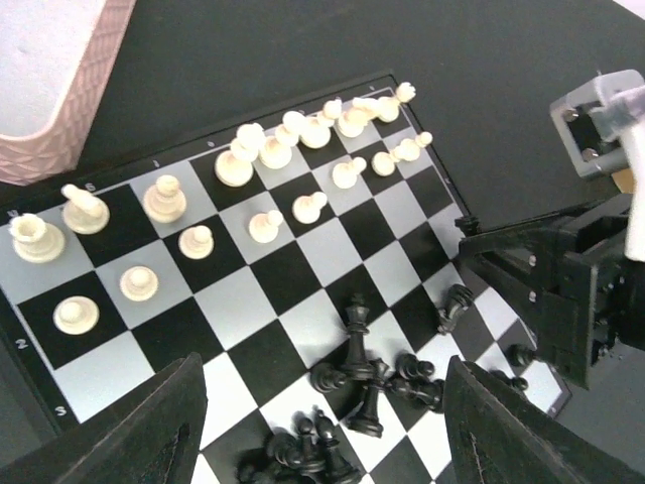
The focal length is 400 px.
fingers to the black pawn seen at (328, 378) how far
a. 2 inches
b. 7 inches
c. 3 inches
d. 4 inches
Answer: d. 4 inches
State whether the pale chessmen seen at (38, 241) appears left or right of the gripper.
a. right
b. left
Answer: b. left
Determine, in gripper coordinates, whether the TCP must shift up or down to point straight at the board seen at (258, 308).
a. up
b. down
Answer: b. down
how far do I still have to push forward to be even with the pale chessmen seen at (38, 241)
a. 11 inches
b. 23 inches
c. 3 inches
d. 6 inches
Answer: c. 3 inches
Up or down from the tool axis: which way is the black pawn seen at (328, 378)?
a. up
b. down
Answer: b. down
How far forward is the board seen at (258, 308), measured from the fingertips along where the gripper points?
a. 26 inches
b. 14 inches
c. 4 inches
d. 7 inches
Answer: c. 4 inches
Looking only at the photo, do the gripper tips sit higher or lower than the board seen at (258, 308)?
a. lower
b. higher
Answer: a. lower
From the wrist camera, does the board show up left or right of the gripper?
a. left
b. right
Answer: a. left
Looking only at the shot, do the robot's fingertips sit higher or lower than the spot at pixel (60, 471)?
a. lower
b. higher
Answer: b. higher
